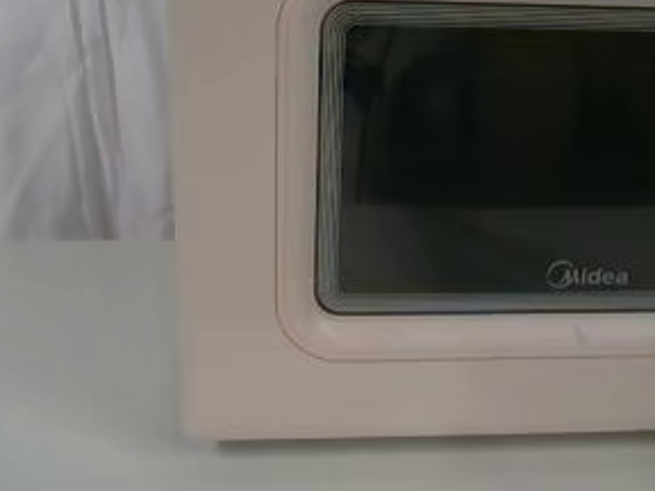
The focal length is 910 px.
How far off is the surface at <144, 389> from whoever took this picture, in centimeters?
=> 45.4 centimeters
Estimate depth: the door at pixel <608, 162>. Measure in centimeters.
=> 35.1 centimeters
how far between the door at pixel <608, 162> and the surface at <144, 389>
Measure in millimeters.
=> 250 millimeters
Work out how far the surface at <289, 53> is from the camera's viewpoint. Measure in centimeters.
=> 32.0 centimeters
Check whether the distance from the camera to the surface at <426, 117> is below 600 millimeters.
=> yes
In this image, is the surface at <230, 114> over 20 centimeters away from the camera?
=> yes
